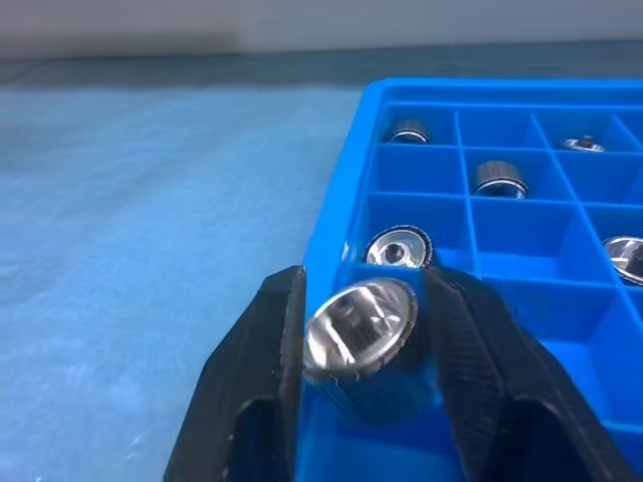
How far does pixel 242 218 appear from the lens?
0.263m

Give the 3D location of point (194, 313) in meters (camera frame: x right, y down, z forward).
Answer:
(-0.066, 0.035, 0.202)

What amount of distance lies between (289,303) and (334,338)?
0.080 feet

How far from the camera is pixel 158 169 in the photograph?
1.084 feet

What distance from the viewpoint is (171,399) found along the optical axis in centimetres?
16.6

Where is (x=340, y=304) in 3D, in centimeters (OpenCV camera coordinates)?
(0.5, 1.5, 10.3)

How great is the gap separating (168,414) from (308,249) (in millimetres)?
91

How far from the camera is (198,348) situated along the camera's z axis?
0.185 m

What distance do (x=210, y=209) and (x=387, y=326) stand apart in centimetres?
21.0

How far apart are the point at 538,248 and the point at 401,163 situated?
3.71 inches

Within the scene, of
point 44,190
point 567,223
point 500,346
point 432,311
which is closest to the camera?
point 500,346

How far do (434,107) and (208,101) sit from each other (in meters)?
0.277

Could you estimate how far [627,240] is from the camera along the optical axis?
0.567 ft

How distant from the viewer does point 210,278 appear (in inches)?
8.72

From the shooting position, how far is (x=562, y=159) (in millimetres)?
225

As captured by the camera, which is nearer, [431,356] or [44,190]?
[431,356]

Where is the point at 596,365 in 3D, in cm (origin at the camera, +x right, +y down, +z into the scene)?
(10.8, 4.7, 15.2)

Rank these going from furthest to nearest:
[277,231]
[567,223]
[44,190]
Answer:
[44,190], [277,231], [567,223]

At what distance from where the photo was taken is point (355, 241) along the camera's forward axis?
171 mm

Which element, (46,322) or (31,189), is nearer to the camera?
(46,322)

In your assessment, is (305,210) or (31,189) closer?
(305,210)

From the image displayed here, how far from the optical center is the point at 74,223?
27.7 centimetres
